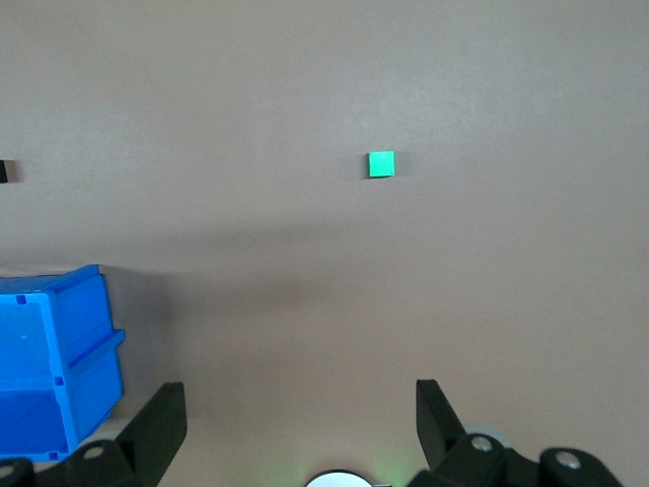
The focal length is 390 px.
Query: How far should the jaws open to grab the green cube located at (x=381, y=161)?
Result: Close to 3.7 centimeters.
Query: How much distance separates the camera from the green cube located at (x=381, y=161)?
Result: Depth: 55.7 centimeters.
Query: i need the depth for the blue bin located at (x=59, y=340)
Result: Roughly 52.1 centimeters.
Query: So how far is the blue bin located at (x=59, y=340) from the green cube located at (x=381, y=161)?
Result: Approximately 50.2 centimeters.
